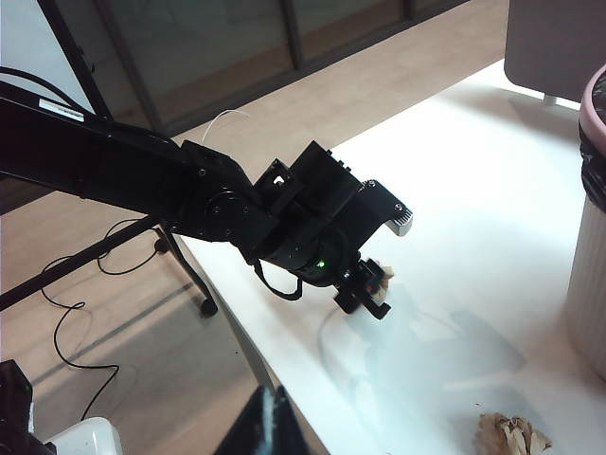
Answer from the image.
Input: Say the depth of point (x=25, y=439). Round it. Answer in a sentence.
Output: It's about 0.39 m away.
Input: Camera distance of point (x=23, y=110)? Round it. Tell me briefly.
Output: Roughly 0.25 m.
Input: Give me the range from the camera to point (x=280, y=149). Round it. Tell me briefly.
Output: About 2.38 m.
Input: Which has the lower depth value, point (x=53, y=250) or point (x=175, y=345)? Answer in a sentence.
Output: That would be point (x=175, y=345).
